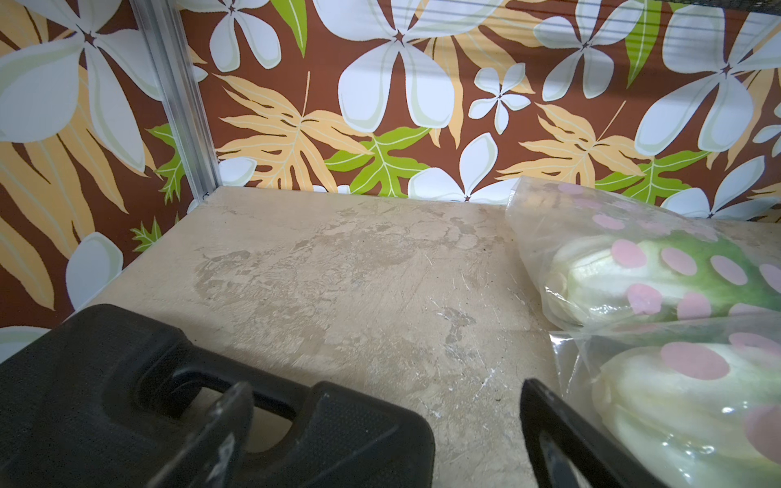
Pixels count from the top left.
From where this photo was taken, how far away is the black case at (x=99, y=387)? No need to be exact. Reply in plain English.
Maybe 5 inches.
In the left-right direction, how far is the black case at (x=99, y=387) from the fingers? No need to be exact. Reply in plain English.
Probably 6 inches to the left.
